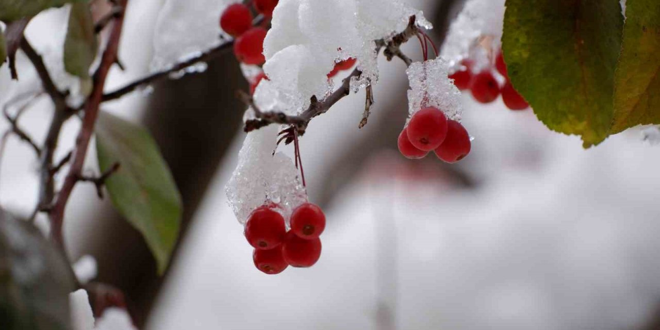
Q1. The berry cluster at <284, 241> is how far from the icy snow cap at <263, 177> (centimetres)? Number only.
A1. 1.6

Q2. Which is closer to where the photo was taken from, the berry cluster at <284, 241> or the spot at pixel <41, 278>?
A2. spot at pixel <41, 278>

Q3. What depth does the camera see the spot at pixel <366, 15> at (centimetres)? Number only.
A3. 22.8

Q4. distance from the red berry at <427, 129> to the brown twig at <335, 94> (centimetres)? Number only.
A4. 2.8

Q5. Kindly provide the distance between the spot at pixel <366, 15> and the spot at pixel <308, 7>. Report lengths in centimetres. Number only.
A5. 1.4

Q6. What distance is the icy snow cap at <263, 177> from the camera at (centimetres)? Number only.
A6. 23.6

